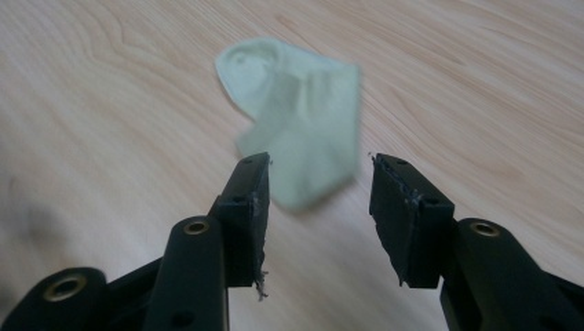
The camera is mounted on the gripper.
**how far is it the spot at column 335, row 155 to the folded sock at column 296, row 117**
The distance is about 37 mm.

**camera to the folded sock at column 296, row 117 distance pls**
204 mm, roughly.

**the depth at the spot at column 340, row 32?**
The camera is 243 mm from the spot at column 340, row 32.

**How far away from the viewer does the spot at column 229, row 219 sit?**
75 mm or so.

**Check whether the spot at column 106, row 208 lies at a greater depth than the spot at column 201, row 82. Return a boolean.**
False

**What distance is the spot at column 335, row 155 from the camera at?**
I'd say 194 mm.

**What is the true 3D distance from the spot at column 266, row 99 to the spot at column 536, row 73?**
About 202 mm apart.

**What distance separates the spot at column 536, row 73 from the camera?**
Around 222 mm.

